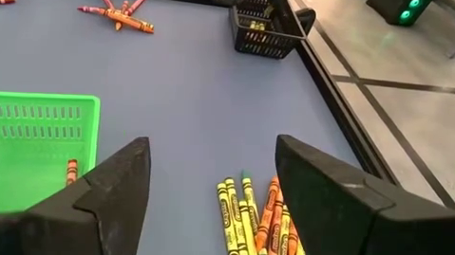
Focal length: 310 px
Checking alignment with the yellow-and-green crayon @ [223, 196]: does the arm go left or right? right
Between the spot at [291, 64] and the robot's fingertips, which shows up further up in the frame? the spot at [291, 64]
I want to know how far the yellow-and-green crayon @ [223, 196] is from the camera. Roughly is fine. 301 mm
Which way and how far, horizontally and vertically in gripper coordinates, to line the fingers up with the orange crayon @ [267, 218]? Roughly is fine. right by 69 mm; down by 148 mm
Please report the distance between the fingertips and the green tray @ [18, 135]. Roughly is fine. 254 mm
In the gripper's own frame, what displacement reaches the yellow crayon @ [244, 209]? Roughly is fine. right by 49 mm; down by 144 mm; forward by 145 mm
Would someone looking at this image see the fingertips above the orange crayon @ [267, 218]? yes
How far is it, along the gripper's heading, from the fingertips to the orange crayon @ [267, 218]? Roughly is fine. 135 mm
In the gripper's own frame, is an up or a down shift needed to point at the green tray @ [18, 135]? down
